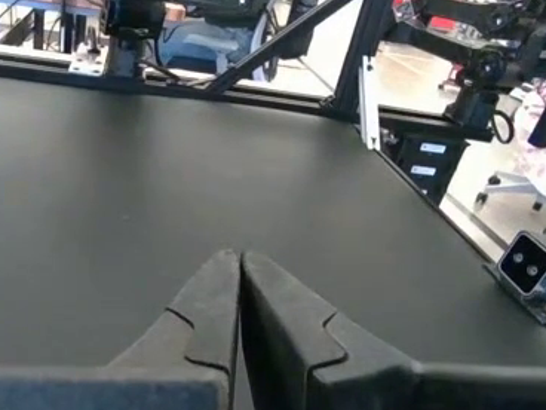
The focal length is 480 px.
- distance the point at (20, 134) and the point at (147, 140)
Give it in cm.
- It's about 14.8 centimetres.
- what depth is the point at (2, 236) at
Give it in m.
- I'd estimate 0.353 metres.
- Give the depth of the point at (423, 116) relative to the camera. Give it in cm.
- Looks like 87.8 centimetres.
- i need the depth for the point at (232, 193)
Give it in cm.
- I'd estimate 50.7 centimetres.
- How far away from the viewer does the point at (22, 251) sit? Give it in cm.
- About 34.4 centimetres from the camera.
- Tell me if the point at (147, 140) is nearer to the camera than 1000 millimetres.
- Yep.
